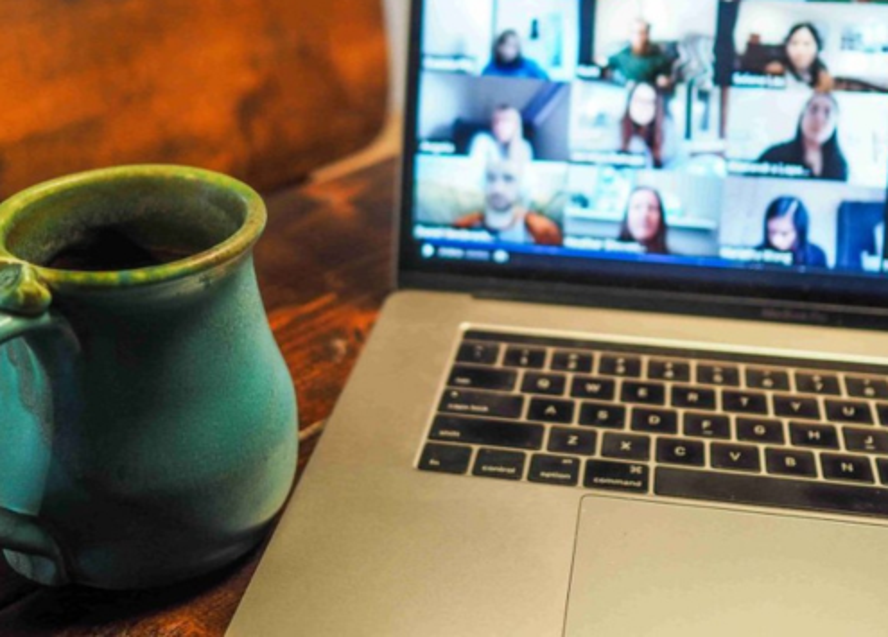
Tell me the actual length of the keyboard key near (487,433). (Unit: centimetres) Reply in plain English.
It's 3.9cm long.
